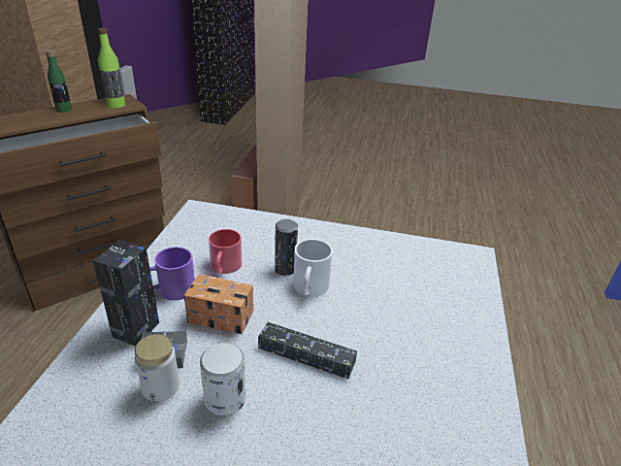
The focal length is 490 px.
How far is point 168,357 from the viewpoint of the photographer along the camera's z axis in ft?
2.727

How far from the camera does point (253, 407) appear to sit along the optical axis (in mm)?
874

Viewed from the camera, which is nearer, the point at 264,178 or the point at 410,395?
the point at 410,395

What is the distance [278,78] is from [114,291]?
1.561m

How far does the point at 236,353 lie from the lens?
0.831 metres

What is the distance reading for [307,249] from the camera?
1144mm

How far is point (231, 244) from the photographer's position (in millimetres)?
1213

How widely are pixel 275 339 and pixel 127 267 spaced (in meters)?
0.308

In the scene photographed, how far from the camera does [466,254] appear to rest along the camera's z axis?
4.212 ft

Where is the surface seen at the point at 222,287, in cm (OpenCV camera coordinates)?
(-18.2, 11.3, 101.5)

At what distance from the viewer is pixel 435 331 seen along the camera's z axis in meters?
1.049

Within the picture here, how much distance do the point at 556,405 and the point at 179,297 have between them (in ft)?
5.208

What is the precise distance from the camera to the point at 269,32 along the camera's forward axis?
212.0cm

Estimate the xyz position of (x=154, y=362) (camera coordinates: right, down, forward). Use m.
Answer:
(-0.258, 0.215, 0.815)

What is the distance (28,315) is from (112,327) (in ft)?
4.860

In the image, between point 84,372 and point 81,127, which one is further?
point 81,127

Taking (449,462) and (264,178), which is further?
(264,178)
